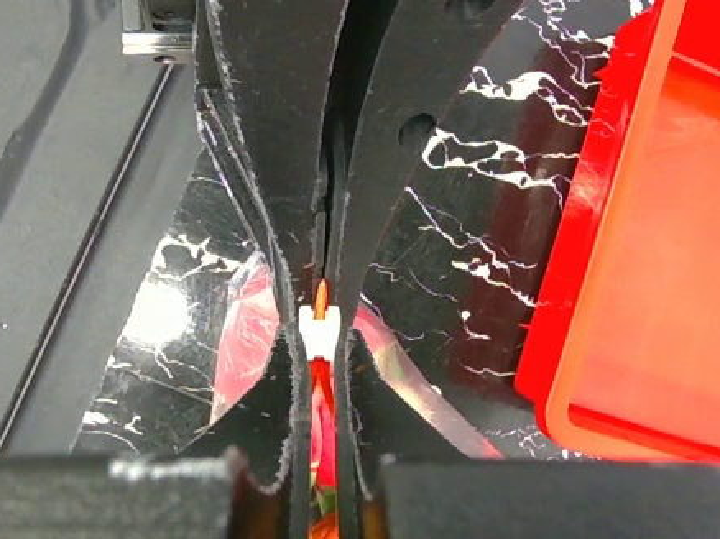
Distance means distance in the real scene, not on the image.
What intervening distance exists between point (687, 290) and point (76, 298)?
406 mm

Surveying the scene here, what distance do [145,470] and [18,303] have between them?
14.72 inches

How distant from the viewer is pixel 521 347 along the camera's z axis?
435 mm

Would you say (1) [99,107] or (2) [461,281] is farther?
(2) [461,281]

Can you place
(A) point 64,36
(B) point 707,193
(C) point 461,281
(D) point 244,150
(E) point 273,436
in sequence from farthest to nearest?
1. (B) point 707,193
2. (C) point 461,281
3. (A) point 64,36
4. (D) point 244,150
5. (E) point 273,436

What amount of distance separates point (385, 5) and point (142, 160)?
1.009 feet

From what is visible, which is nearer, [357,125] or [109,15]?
[357,125]

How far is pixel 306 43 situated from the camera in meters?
0.101

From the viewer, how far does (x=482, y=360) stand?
0.428 meters

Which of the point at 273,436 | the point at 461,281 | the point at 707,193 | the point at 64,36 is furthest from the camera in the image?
the point at 707,193

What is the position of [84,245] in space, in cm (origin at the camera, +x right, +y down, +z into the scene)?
(-16.2, -1.4, 37.0)

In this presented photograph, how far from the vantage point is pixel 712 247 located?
463mm

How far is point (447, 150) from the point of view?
419 mm

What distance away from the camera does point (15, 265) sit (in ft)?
1.182

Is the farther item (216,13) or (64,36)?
(64,36)

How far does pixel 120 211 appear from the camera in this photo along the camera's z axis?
37.5 centimetres

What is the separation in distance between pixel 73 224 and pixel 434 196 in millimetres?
222

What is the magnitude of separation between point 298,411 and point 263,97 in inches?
2.12

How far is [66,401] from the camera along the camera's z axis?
37.1 cm

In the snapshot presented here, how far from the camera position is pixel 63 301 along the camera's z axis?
36.9 cm

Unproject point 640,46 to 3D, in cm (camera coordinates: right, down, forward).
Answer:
(16.4, -13.1, 38.0)

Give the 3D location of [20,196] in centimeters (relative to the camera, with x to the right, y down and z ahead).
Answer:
(-19.5, -4.2, 35.9)

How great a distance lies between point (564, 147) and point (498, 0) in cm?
35.9
